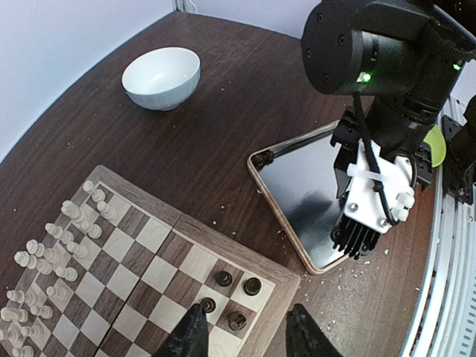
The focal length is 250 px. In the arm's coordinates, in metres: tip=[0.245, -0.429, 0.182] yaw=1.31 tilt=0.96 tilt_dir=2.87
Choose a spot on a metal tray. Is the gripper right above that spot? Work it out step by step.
Metal tray: at (296, 181)
Where the gripper would land: (243, 318)
Gap right in the picture ~ 0.066 m
Gap up in the picture ~ 0.164 m
Picture right, in the arm's axes = (cos(yaw), sin(yaw)) = (cos(1.31), sin(1.31)) = (0.258, 0.966)
Picture up, in the arm's axes = (-sin(yaw), cos(yaw)) = (-0.966, 0.258)
Move = gap right * picture right + gap up * picture up = 0.066 * (0.258, 0.966) + 0.164 * (-0.966, 0.258) = (-0.141, 0.106) m
Goal = tip + move = (0.245, -0.429) + (-0.141, 0.106) = (0.104, -0.323) m
Distance to move = sqrt((-0.141)**2 + 0.106**2) = 0.176 m
Lined up (within 0.02 m)? 0.176 >= 0.02, so no
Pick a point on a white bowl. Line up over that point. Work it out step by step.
White bowl: at (161, 78)
Where the gripper would land: (243, 318)
Gap right in the picture ~ -0.140 m
Gap up in the picture ~ 0.337 m
Picture right, in the arm's axes = (cos(yaw), sin(yaw)) = (cos(1.31), sin(1.31)) = (0.258, 0.966)
Picture up, in the arm's axes = (-sin(yaw), cos(yaw)) = (-0.966, 0.258)
Move = gap right * picture right + gap up * picture up = -0.140 * (0.258, 0.966) + 0.337 * (-0.966, 0.258) = (-0.362, -0.048) m
Goal = tip + move = (0.245, -0.429) + (-0.362, -0.048) = (-0.117, -0.477) m
Distance to move = sqrt((-0.362)**2 + (-0.048)**2) = 0.365 m
Already lined up (within 0.02 m)? 0.365 >= 0.02, so no
